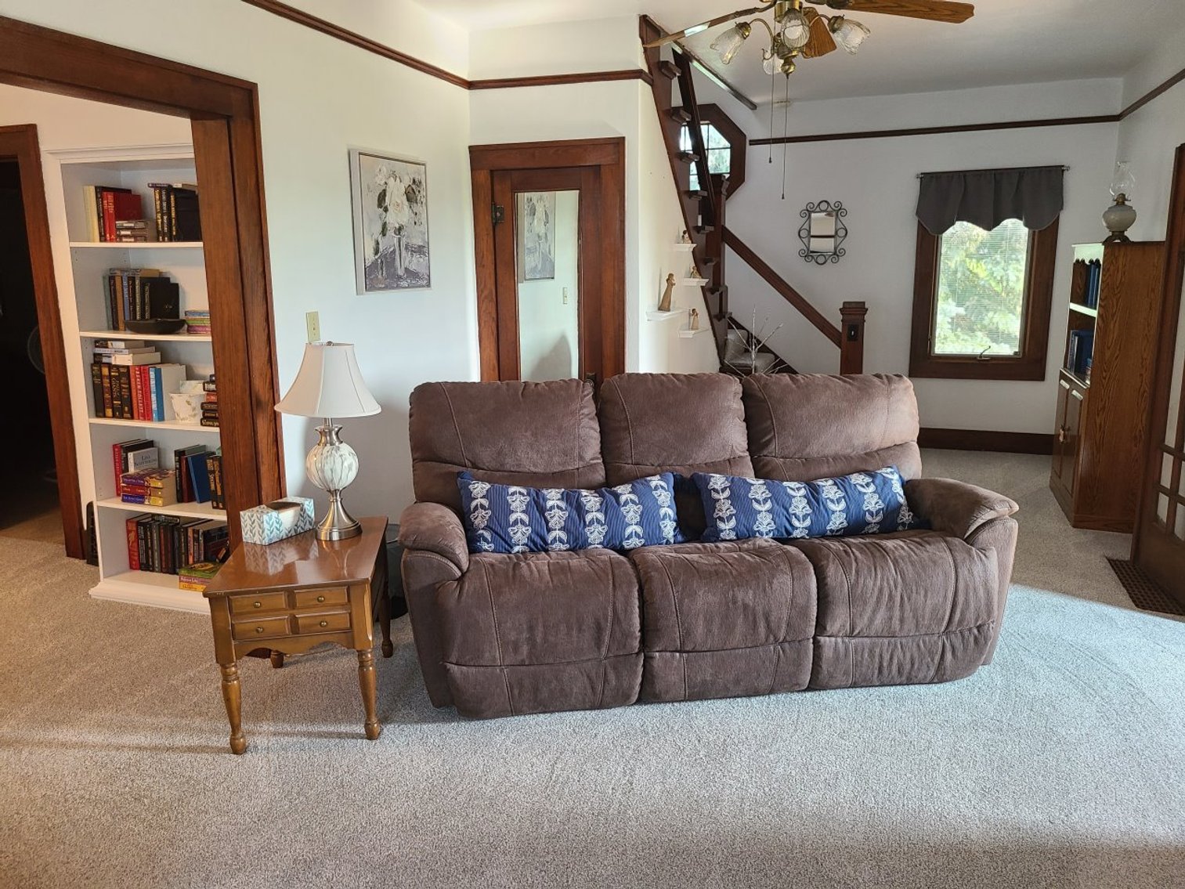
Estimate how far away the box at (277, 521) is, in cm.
326.1
